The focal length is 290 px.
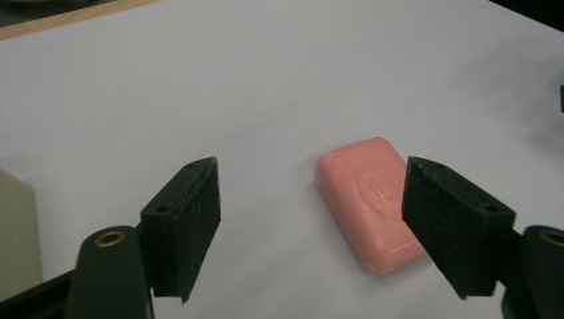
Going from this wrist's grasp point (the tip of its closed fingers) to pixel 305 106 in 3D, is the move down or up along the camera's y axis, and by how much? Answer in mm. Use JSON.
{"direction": "up", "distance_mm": 52}

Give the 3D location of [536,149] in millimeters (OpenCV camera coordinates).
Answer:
(205, -8, 230)

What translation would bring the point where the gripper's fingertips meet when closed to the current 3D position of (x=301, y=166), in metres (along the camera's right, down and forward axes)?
(0.004, -0.002, 0.096)

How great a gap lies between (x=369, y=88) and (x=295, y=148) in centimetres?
10.0

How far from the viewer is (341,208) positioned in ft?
0.55

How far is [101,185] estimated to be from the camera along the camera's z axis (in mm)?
193

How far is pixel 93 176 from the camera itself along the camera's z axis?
0.20 m

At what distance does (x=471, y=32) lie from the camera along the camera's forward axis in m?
0.33

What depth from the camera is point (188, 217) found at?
7.3cm

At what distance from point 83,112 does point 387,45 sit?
295 millimetres

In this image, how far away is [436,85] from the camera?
27.1cm

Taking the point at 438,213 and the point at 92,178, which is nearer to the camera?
the point at 438,213

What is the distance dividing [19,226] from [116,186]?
52mm

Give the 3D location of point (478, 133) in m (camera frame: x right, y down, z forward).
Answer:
(0.162, -0.022, 0.238)

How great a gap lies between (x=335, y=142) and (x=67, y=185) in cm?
19.1

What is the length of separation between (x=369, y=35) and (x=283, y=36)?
0.309 ft

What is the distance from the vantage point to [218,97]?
247 mm

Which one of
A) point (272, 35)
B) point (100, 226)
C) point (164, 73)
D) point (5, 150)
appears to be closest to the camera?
point (100, 226)

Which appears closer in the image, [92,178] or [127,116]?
[92,178]

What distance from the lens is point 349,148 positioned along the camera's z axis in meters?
0.19

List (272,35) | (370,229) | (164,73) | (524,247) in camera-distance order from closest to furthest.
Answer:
(524,247)
(370,229)
(164,73)
(272,35)

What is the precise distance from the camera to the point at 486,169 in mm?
216

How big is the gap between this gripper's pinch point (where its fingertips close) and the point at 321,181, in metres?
0.07

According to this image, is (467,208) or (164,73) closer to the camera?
(467,208)

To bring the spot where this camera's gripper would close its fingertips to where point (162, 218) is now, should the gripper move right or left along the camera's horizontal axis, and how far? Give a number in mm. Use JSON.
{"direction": "left", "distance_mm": 37}

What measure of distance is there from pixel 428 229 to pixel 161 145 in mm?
189

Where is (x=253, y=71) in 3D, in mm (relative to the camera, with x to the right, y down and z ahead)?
(-27, -83, 270)
